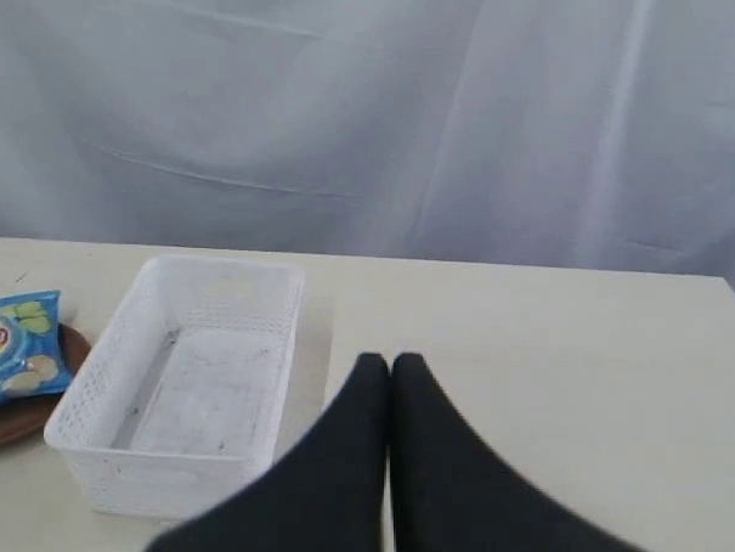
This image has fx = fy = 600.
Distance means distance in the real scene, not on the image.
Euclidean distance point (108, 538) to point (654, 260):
97.3 cm
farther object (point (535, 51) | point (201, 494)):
point (535, 51)
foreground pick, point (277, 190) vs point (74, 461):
point (74, 461)
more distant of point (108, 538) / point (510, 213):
point (510, 213)
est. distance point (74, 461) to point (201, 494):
8.7 cm
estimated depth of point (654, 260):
108.3 cm
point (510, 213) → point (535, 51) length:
27.2 cm
